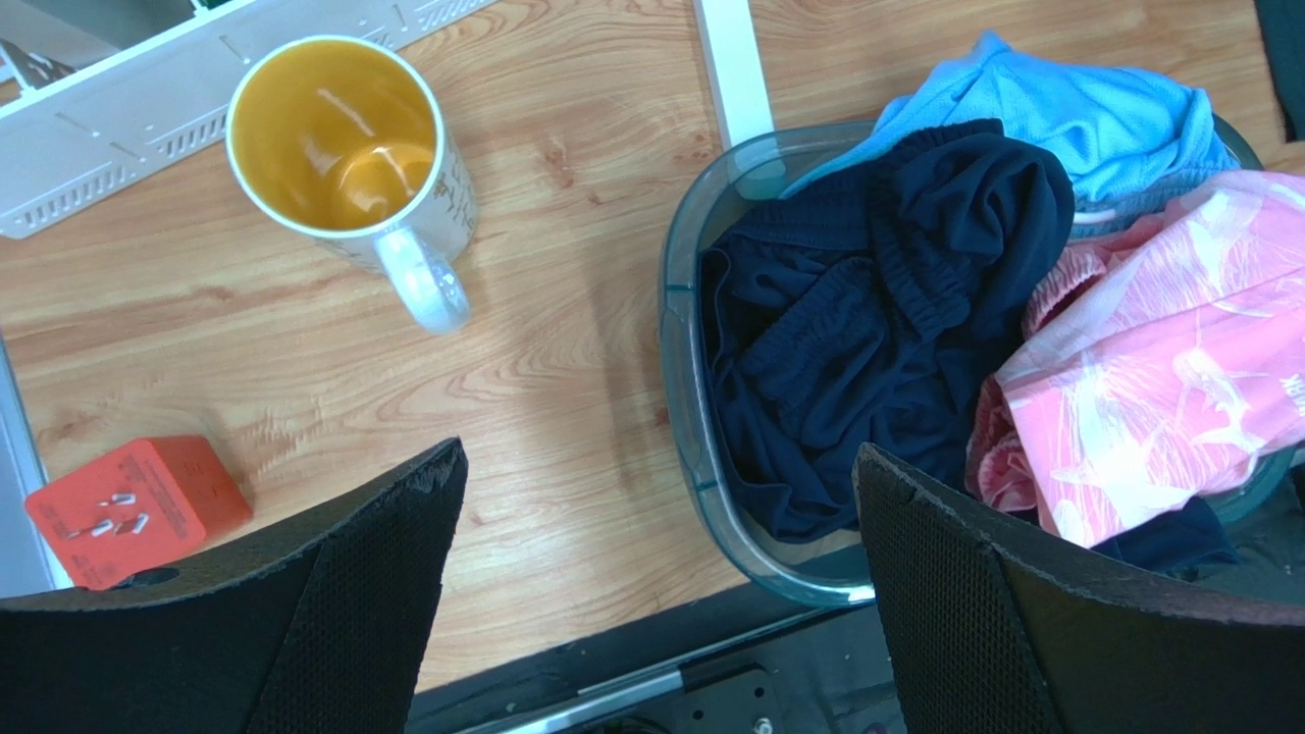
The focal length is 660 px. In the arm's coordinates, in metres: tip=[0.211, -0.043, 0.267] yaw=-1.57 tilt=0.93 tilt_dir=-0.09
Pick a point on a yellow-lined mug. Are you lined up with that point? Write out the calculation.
Yellow-lined mug: at (345, 145)
Spot straight below the gripper: (606, 425)
Offset right in the picture ~ -0.146 m
Offset up in the picture ~ 0.150 m
Picture right, in the arm's axes = (cos(yaw), sin(yaw)) = (cos(-1.57), sin(-1.57)) = (0.001, -1.000)
Picture up, in the arm's axes = (-sin(yaw), cos(yaw)) = (1.000, 0.001)
Move = offset right * picture right + offset up * picture up = -0.146 * (0.001, -1.000) + 0.150 * (1.000, 0.001) = (0.150, 0.146) m
Goal = tip + move = (0.211, -0.043) + (0.150, 0.146) = (0.361, 0.103) m
Distance to move = sqrt(0.150**2 + 0.146**2) = 0.209 m
Lined up (within 0.02 m)? 0.209 >= 0.02, so no
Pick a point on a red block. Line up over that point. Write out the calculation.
Red block: at (131, 505)
Spot straight below the gripper: (606, 425)
Offset right in the picture ~ -0.234 m
Offset up in the picture ~ -0.040 m
Picture right, in the arm's axes = (cos(yaw), sin(yaw)) = (cos(-1.57), sin(-1.57)) = (0.001, -1.000)
Picture up, in the arm's axes = (-sin(yaw), cos(yaw)) = (1.000, 0.001)
Move = offset right * picture right + offset up * picture up = -0.234 * (0.001, -1.000) + (-0.040) * (1.000, 0.001) = (-0.040, 0.234) m
Goal = tip + move = (0.211, -0.043) + (-0.040, 0.234) = (0.171, 0.191) m
Distance to move = sqrt((-0.040)**2 + 0.234**2) = 0.237 m
Already lined up (within 0.02 m)? 0.237 >= 0.02, so no
